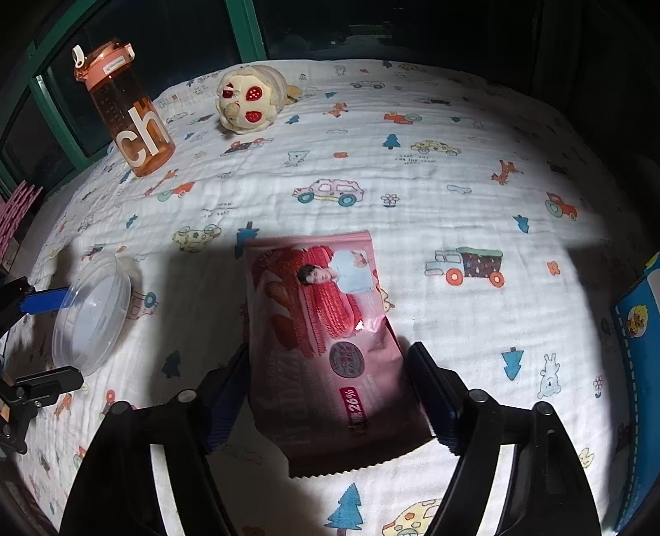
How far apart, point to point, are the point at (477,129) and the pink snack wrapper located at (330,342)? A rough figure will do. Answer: 294 mm.
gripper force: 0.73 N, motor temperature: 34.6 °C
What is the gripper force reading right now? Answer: The gripper force is 0.73 N.
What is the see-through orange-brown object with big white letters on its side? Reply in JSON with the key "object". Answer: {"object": "water bottle"}
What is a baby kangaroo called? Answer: A joey
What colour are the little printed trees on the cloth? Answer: The little trees are blue.
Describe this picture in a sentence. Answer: A black gripper is around a pink packet on a white cloth printed with cars, trees and animals, with a bottle, a clear plastic container and a few other items around it.
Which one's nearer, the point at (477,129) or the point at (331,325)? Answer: The point at (331,325).
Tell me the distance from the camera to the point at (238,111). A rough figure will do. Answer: 220 mm.
